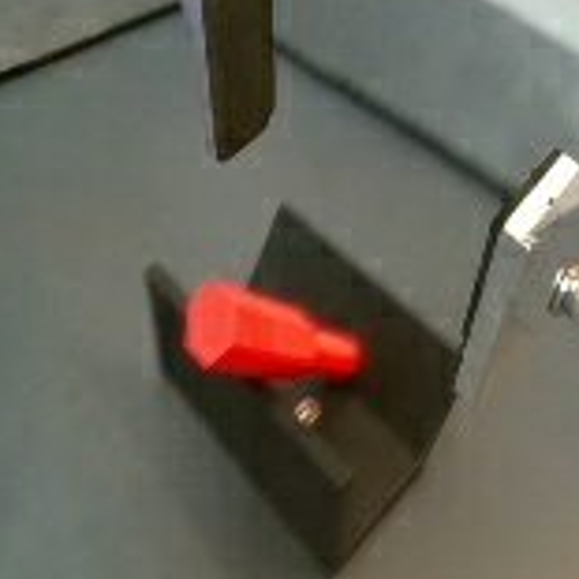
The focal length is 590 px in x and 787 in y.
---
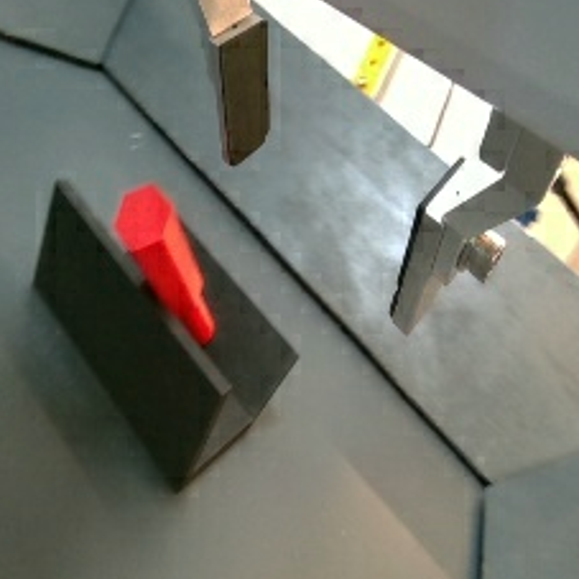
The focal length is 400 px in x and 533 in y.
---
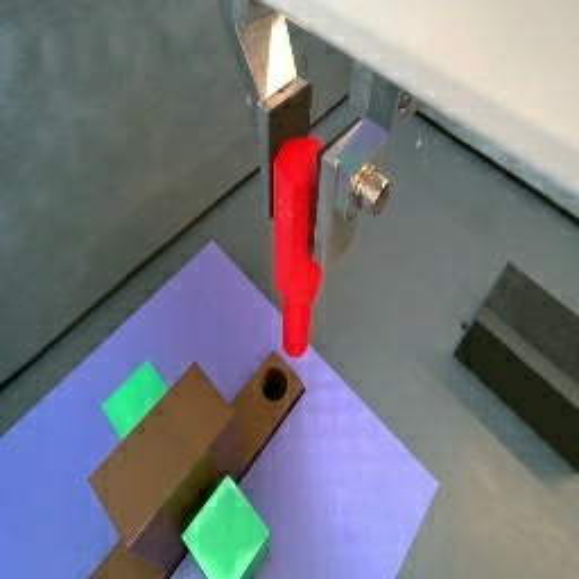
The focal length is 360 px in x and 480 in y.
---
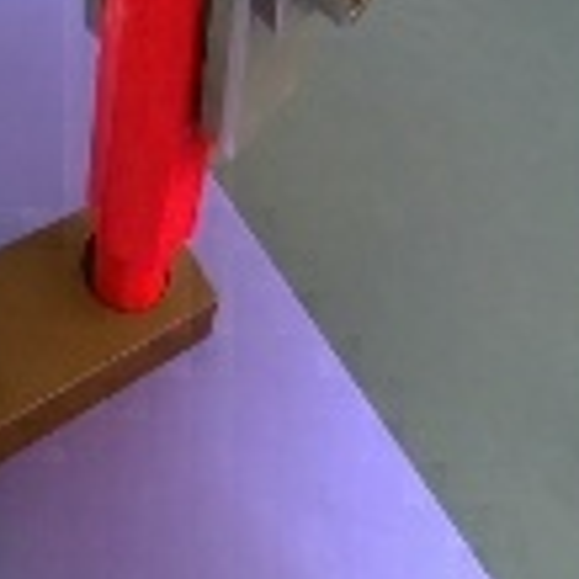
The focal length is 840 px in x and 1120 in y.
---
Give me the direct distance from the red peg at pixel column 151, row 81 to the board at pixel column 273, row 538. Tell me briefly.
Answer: Around 7.1 cm, point to point.
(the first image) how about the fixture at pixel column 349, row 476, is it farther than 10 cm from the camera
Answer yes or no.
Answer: yes
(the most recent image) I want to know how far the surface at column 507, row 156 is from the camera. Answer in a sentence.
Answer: Its depth is about 34.0 cm.
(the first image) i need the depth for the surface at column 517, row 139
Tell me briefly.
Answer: Estimated at 38.5 cm.
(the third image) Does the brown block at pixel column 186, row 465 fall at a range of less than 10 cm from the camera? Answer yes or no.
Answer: no
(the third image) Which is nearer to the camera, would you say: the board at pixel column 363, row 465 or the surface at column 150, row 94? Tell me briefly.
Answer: Closer: the board at pixel column 363, row 465
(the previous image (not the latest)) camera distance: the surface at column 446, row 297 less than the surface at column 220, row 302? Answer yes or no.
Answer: no
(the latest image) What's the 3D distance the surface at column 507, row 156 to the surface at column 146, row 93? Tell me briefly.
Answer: 22.3 cm or so.
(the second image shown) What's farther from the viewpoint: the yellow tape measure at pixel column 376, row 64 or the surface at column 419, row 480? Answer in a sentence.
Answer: The yellow tape measure at pixel column 376, row 64 is further.
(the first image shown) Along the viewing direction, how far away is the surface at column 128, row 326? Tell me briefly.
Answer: Around 31.2 cm.
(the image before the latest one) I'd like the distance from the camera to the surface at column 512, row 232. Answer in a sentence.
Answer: The depth is 41.8 cm.
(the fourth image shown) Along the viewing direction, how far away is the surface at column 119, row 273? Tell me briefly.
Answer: 16.4 cm.
